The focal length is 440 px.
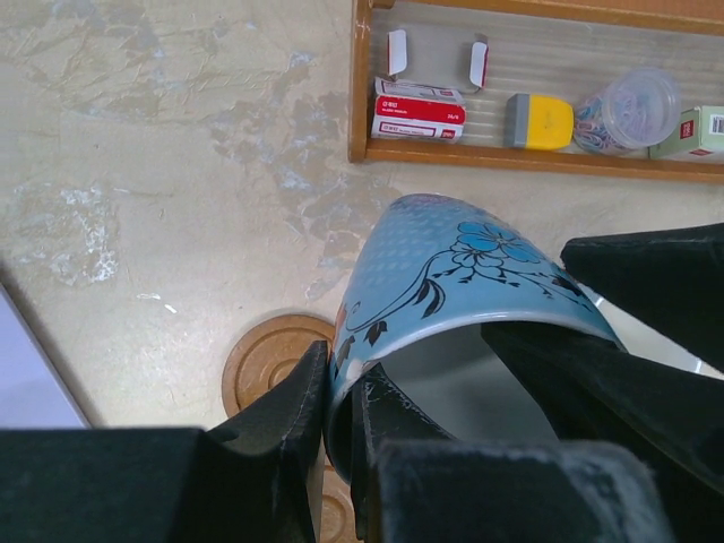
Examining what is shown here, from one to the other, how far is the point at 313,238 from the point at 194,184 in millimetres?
103

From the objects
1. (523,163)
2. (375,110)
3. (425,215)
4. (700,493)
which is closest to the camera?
(700,493)

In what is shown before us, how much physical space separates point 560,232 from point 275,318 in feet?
0.828

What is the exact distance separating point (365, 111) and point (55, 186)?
244mm

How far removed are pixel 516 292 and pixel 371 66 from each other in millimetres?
308

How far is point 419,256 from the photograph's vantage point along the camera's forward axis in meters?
0.119

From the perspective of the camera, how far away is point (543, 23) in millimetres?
381

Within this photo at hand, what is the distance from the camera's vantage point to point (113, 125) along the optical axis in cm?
34.0

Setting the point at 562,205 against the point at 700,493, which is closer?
the point at 700,493

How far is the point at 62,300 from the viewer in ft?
1.089

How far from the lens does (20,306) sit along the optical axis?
0.328 metres

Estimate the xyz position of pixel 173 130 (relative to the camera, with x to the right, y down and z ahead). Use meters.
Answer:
(-0.153, -0.114, 0.346)

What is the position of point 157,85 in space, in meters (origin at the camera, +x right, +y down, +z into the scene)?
(-0.166, -0.150, 0.345)

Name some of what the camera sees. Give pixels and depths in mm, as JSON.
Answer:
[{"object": "light-blue cup", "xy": [475, 272], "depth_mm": 105}]

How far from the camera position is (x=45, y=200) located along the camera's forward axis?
0.333m

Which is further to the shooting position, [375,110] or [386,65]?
[386,65]

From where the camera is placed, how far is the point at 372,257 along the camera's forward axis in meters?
0.140

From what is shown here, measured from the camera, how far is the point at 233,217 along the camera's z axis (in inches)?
13.74
